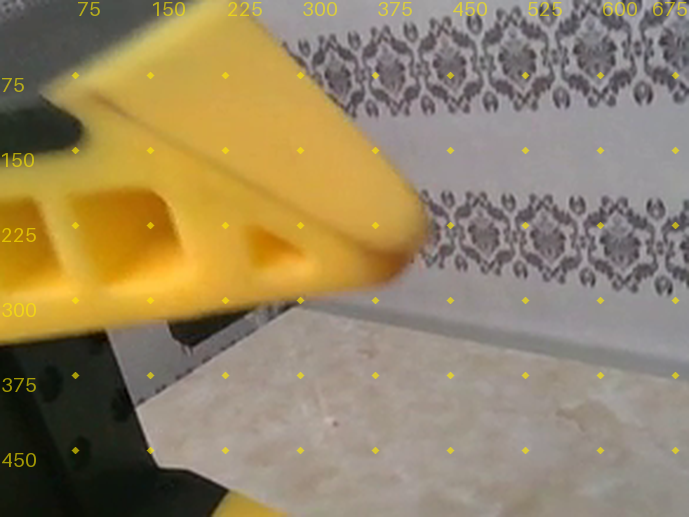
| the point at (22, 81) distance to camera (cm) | 9.1 |
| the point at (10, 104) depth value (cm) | 8.7 |
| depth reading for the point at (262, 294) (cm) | 9.6 |
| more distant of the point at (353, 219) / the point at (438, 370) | point at (438, 370) |
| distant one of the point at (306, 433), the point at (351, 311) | point at (351, 311) |
